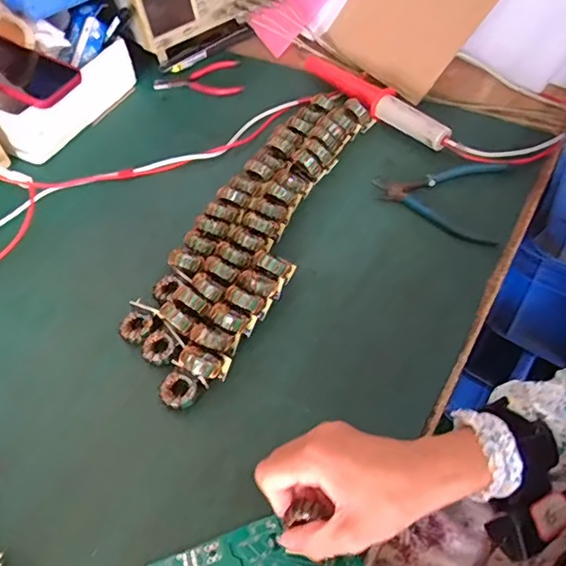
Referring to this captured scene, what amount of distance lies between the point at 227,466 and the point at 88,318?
0.689ft

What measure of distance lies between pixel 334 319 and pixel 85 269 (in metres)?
0.271

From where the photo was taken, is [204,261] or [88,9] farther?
[88,9]

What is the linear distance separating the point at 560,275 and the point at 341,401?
34.0 cm

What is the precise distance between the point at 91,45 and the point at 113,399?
493 millimetres

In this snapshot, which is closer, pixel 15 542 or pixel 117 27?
pixel 15 542

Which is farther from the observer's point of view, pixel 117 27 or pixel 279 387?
pixel 117 27

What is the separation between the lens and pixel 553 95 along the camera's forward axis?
2.223 feet

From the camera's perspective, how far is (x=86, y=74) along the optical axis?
0.672m

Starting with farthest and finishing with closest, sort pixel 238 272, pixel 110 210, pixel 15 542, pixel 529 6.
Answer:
pixel 529 6
pixel 110 210
pixel 238 272
pixel 15 542

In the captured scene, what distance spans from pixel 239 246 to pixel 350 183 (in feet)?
0.547

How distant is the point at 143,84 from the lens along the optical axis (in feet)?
2.475

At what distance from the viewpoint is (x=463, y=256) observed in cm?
53.5

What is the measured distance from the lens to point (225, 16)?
73.6 cm

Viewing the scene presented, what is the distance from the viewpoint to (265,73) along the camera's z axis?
2.506 ft

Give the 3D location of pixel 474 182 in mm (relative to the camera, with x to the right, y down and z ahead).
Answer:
(220, -116, 601)

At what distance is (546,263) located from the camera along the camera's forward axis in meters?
0.618

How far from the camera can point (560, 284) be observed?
24.71 inches

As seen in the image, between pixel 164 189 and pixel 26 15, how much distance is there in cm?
28.2

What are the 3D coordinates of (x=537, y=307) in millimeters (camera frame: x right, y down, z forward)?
(333, 32, 684)

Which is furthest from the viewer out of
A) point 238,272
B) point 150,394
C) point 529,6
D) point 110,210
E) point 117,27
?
point 529,6

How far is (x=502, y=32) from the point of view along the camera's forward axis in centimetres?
86.1

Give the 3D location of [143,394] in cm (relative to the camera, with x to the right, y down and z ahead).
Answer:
(-12.4, 9.9, 46.8)
